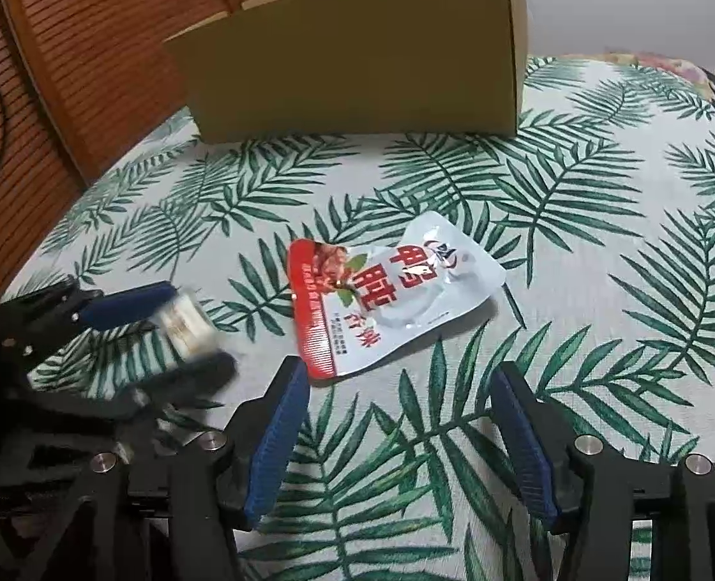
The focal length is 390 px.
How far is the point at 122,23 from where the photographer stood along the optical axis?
0.67 meters

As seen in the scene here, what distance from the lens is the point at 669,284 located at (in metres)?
0.14

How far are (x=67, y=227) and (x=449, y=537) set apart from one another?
0.46 m

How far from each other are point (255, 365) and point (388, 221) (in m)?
0.11

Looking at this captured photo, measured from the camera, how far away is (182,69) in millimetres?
299

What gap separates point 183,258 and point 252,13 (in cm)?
18.6

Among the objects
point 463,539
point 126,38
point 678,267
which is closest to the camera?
point 463,539

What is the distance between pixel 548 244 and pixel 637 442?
0.11 metres

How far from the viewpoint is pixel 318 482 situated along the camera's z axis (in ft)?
0.43

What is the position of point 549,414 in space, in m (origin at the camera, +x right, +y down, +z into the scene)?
(0.048, 0.032, 0.087)

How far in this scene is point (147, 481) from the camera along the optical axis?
0.07m

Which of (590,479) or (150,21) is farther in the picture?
(150,21)

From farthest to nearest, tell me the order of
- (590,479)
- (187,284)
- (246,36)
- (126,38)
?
(126,38), (246,36), (187,284), (590,479)

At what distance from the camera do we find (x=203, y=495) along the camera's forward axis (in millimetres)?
66

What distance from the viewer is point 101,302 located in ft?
0.58

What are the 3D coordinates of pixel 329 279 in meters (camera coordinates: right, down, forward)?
(-0.013, -0.005, 0.180)

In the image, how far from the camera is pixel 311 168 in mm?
281

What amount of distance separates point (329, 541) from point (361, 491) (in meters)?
0.02

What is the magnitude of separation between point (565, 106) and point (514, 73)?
86 millimetres

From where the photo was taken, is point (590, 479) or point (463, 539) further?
point (463, 539)

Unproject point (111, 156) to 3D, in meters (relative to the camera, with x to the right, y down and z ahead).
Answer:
(-0.590, -0.298, 0.757)

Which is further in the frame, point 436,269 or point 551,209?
point 551,209

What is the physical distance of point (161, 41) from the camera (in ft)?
2.60
